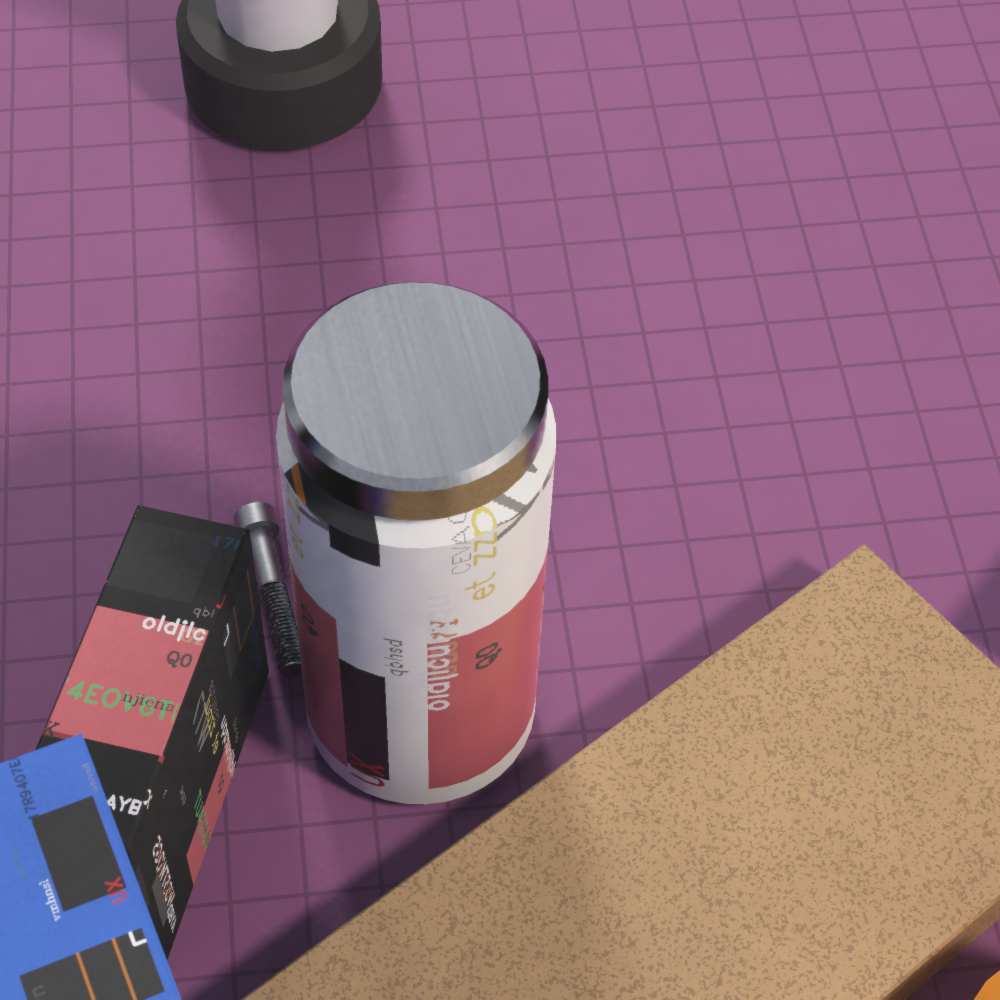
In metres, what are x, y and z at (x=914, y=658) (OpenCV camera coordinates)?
(0.113, 0.043, 0.558)

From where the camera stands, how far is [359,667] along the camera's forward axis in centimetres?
49.6

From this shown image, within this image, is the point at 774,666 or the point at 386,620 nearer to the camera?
the point at 386,620

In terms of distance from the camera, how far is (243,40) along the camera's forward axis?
672 millimetres

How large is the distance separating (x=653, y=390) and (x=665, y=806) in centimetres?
15.8

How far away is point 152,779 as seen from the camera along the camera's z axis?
477 mm

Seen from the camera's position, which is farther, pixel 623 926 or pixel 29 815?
pixel 623 926

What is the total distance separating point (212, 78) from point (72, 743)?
0.357 meters

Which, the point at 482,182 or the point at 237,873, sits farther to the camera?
the point at 482,182

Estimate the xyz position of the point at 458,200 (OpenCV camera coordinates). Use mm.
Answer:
(-14, -100, 684)

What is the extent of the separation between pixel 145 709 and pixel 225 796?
7.6cm

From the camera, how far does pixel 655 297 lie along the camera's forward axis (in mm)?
662

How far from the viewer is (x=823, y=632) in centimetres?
56.2

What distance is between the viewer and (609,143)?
70.1 centimetres

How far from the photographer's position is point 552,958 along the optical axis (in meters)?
0.506

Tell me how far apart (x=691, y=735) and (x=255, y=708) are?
0.401 feet

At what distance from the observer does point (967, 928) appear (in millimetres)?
516
